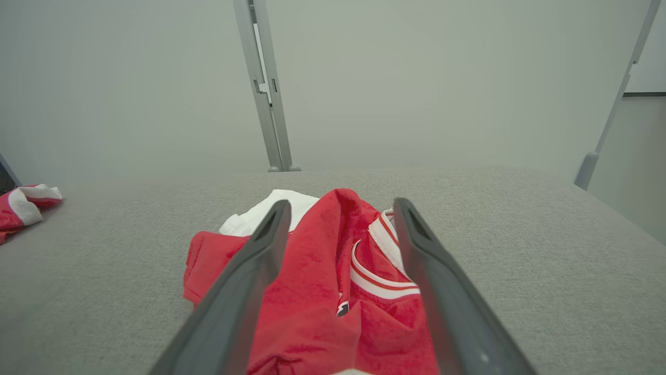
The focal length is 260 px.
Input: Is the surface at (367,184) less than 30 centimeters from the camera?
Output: no
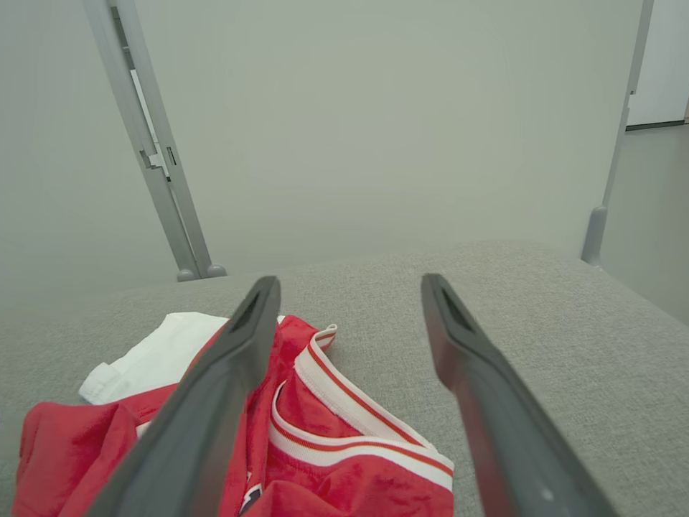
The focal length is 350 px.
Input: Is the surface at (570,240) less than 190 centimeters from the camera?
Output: yes
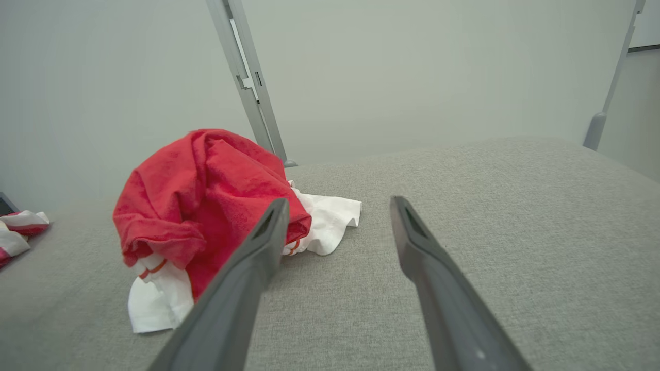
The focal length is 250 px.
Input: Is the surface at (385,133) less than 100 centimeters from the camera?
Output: yes
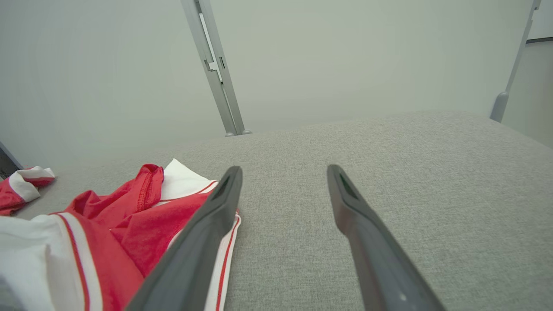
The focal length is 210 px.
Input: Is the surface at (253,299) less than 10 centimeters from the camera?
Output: no
